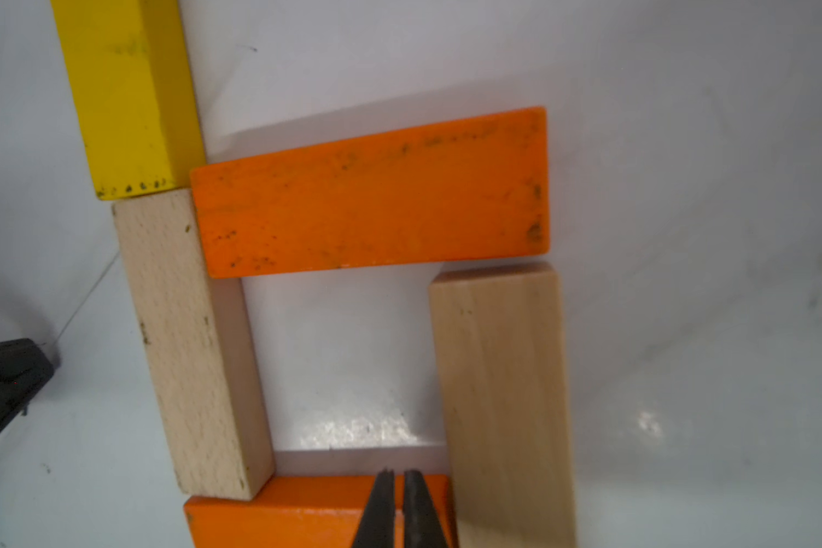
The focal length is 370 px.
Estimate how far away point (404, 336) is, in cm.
10.7
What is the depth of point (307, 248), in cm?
9.4
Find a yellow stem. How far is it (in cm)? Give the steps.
Location: (126, 82)
Edge pixels: (71, 88), (189, 66)
Size in pixels = sqrt((189 - 71)**2 + (88 - 66)**2) = 120 px
Real size ~ 3.3 cm
Depth = focal length * real size / size in pixels = 370 * 3.3 / 120 = 10.2 cm
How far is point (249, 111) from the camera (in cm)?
10.5
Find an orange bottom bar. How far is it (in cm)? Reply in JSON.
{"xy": [281, 536], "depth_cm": 11.6}
